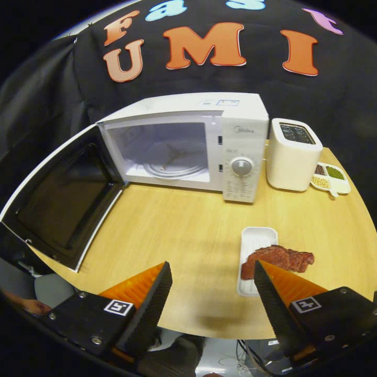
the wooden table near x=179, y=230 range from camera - 38.8 cm
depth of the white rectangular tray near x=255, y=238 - 32.7 cm
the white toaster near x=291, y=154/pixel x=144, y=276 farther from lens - The white toaster near x=291, y=154
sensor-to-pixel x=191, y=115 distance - 31.4 cm
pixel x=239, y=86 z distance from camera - 57.6 cm
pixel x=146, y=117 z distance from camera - 34.7 cm
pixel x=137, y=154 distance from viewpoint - 55.3 cm
